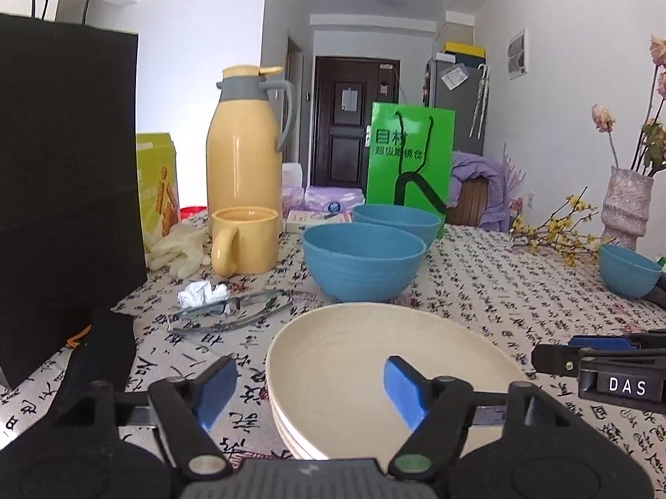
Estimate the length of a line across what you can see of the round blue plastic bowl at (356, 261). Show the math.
Actual span ≈ 12.6 cm
Opposite edges: (305, 262), (420, 262)
Span in the image = 420 − 305 = 115 px
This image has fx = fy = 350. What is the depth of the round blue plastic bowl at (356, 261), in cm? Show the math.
Distance from the camera = focal length × actual span ÷ span in the image = 350 × 12.6 ÷ 115 = 38.3 cm
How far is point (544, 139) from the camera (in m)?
1.643
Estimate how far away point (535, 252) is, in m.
0.668
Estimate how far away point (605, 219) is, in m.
0.621
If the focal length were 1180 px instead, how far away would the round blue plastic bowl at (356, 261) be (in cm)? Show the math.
Distance from the camera = focal length × actual span ÷ span in the image = 1180 × 12.6 ÷ 115 = 129.3 cm
